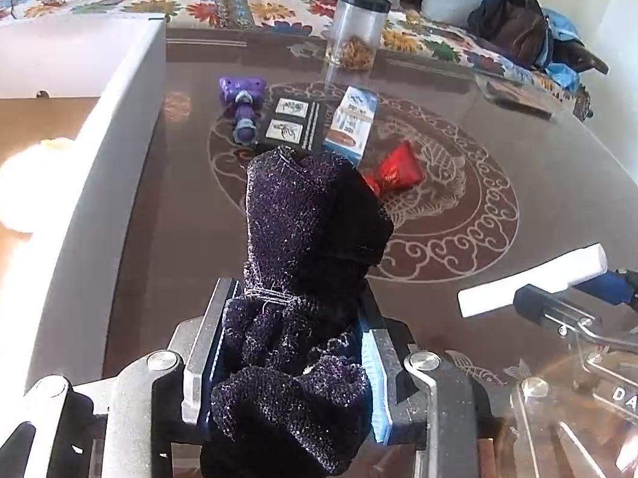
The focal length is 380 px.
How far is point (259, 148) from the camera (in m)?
0.335
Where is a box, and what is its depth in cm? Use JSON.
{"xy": [347, 135], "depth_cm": 38.4}
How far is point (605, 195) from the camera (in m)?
0.471
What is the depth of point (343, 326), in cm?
10.6
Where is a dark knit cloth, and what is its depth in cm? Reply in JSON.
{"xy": [289, 411], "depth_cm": 7.9}
